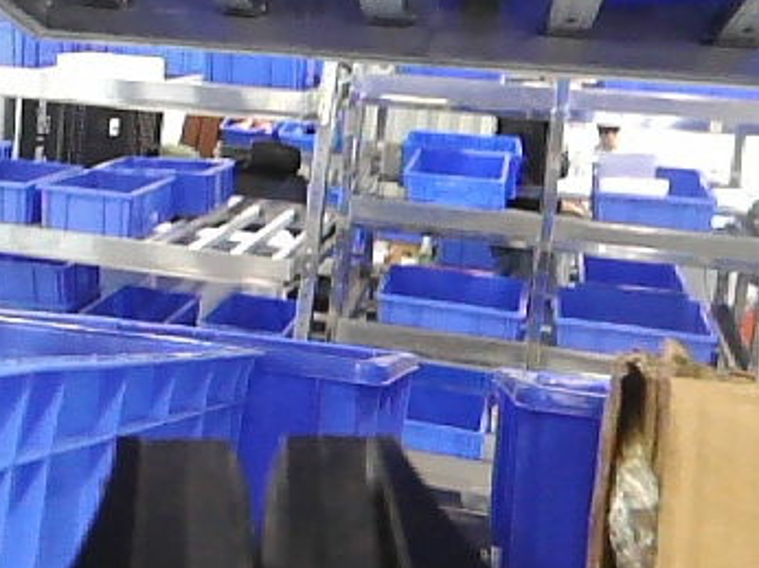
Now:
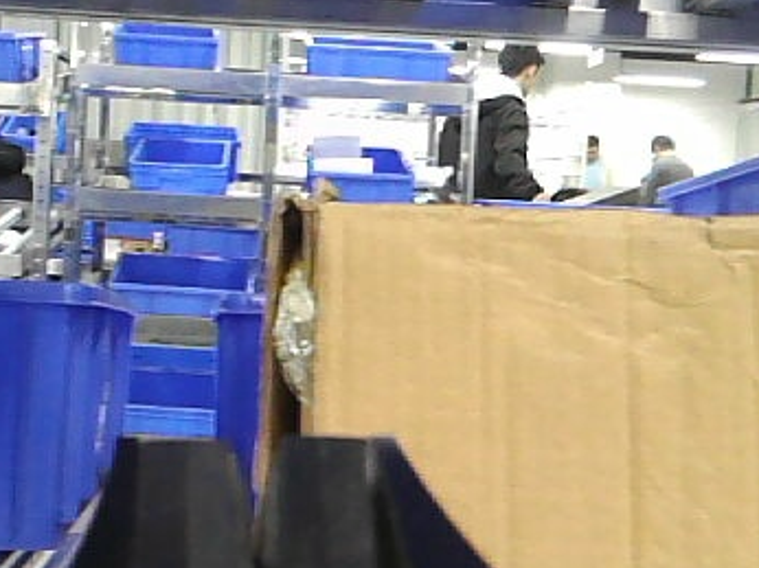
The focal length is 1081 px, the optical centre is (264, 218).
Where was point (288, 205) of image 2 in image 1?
[630, 364]
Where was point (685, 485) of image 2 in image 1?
out of view
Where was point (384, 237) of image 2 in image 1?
[748, 425]
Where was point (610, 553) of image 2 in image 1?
out of view
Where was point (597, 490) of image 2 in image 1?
out of view
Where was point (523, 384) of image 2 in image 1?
out of view
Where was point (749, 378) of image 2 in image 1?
out of view
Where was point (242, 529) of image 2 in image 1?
on the gripper
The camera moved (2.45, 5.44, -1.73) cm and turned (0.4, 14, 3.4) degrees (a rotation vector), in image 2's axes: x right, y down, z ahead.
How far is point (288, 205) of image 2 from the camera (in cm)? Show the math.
Same point in image 1: (630, 364)
Lens distortion: small
Without the rotation = (630, 364) rotated by (-0.4, -14, -3.4) degrees = (361, 351)
Parallax in y = 351 − 205 = 146 px
Pixels from centre = 351 − 218 = 133 px
Depth = (focal length × move down − pixels from centre × move ahead) / parallax = (1081 × 5.44 − 133 × (-1.73)) / 146 = (5880.64 − (-230.09)) / 146 = 6110.73 / 146 = 41.9 cm
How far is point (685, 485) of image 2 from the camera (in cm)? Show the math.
Same point in image 1: out of view, so can't triangulate
Depth by eye ≈ 36.9 cm
